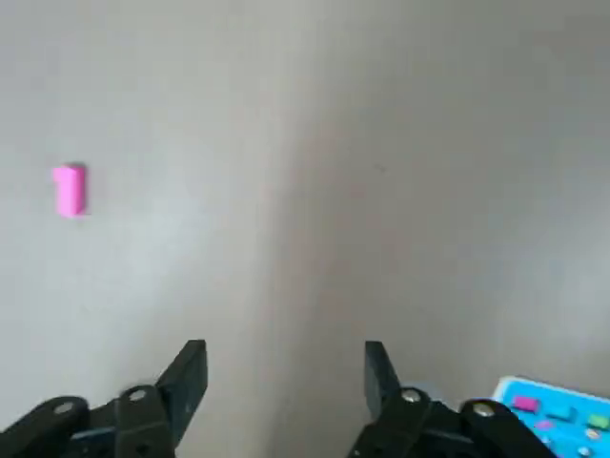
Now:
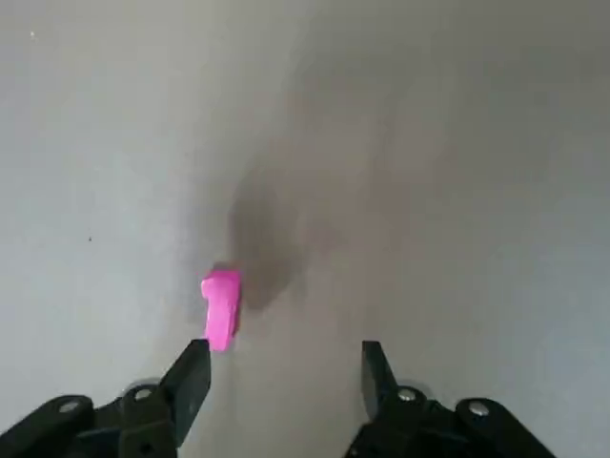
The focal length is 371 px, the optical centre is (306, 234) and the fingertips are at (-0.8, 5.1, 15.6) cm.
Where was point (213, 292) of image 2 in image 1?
[62, 176]
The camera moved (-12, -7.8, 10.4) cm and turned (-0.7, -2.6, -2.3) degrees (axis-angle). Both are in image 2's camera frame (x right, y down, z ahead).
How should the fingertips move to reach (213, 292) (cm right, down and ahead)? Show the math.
In image 1: (62, 176)
Lens distortion: small
With the camera's turn undone = (62, 176) rotated by (0.7, 2.6, 2.3) degrees = (87, 164)
Shift in y = 164 - 292 = -128 px
Pixels from centre = 164 - 234 = -70 px
Depth = (focal length × move down - pixels from centre × move ahead) / shift = (371 × (-7.8) - (-70) × 10.4) / (-128) = (-2893.8 - (-728)) / (-128) = -2165.8 / (-128) = 16.9 cm
Right of the camera = (x - centre x) × depth / focal length = (213 - 306) × 16.9 / 371 = -4.2 cm
Down from the camera = (y - centre y) × depth / focal length = (292 - 234) × 16.9 / 371 = 2.6 cm
Offset = (right, down, depth) - fingertips = (-4.2, 2.6, 16.9) - (-0.8, 5.1, 15.6) = (-3.4, -2.5, 1.3) cm
Would closing now pinch that exact spot? no
